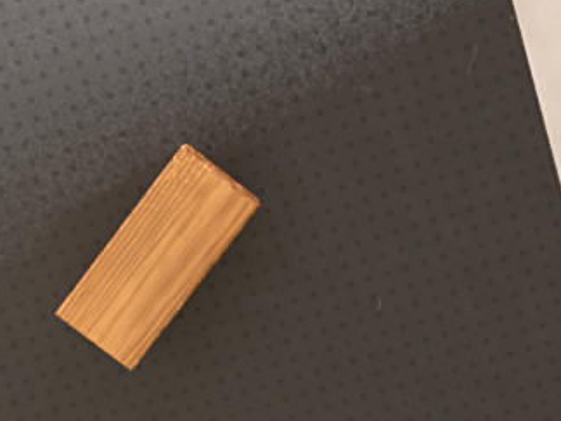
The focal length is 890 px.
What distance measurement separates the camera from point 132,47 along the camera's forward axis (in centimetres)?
38.2

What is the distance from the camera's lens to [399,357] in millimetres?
401

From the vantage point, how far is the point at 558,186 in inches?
15.62

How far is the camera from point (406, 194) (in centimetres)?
39.4

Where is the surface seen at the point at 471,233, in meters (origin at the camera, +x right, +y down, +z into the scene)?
(0.084, 0.010, 0.397)

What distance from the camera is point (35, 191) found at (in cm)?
38.6

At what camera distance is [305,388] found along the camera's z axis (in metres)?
0.401

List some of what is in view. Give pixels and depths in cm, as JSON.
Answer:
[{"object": "block", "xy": [158, 257], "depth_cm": 35.7}]

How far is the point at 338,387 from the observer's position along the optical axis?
0.401 meters

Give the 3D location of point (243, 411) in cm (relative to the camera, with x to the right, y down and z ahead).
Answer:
(-1.7, 9.1, 40.1)

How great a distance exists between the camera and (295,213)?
39.3 centimetres
